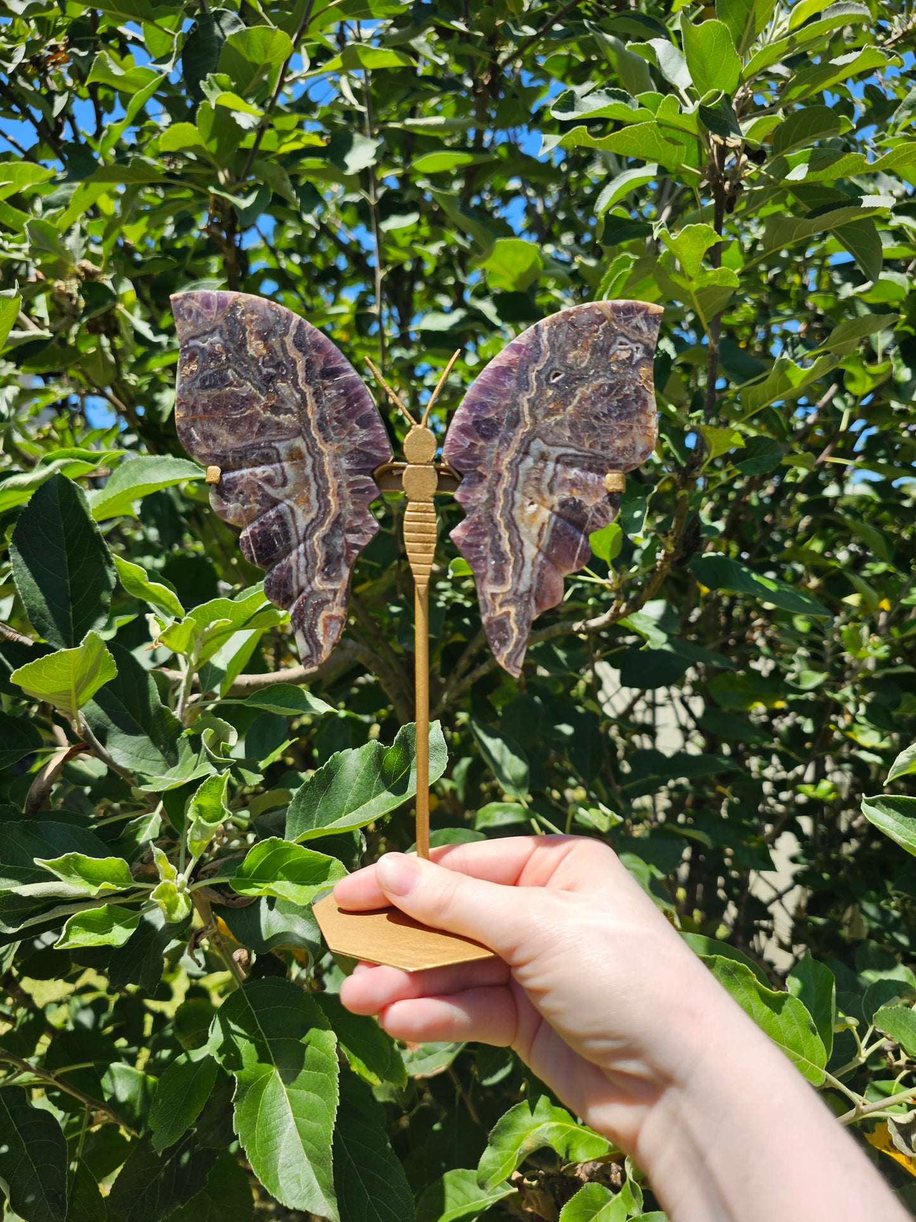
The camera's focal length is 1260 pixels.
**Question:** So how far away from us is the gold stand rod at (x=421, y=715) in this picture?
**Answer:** 45.8 centimeters.

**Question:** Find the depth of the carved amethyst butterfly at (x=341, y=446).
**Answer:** 46.8 centimeters.

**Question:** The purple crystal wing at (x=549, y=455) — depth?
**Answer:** 47.1 centimeters.

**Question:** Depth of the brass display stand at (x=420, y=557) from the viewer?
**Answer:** 46.3 centimeters.

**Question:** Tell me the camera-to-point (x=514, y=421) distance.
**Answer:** 46.7 centimeters.

